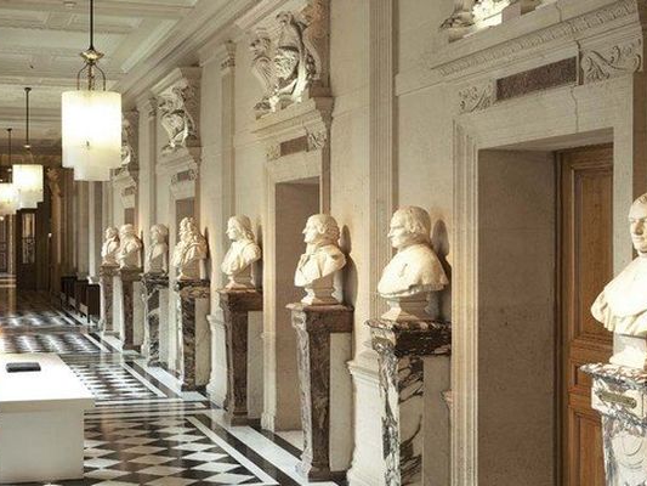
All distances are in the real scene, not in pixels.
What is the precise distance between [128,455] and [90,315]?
46.3 ft

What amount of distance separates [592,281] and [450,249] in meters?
0.95

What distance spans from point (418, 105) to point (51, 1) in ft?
21.8

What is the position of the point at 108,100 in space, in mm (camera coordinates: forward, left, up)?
(8452, 1624, 1078)

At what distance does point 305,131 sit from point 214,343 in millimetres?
4210

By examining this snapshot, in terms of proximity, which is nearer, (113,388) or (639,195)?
(639,195)

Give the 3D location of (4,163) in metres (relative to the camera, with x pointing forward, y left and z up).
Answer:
(37.48, 10.70, 2.66)

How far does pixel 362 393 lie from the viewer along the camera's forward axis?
27.9 ft

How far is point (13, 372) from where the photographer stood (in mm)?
9776

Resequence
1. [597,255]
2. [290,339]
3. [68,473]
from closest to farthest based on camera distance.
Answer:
[597,255] < [68,473] < [290,339]

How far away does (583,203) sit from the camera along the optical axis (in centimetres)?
653

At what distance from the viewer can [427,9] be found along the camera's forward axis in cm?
731

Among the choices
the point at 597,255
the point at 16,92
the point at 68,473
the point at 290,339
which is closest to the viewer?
the point at 597,255

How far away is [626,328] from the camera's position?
15.4ft

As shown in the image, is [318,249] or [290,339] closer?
[318,249]

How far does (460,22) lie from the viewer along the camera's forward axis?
6.70 m

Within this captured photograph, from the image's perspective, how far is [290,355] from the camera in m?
10.7

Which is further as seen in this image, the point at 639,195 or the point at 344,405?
the point at 344,405

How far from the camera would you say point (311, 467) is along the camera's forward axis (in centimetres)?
873

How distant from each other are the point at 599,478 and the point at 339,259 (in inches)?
120

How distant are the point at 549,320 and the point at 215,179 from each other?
7.21 metres

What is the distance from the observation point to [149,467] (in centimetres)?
922

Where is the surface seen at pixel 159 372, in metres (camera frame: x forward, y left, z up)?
(15.50, 2.27, -1.79)
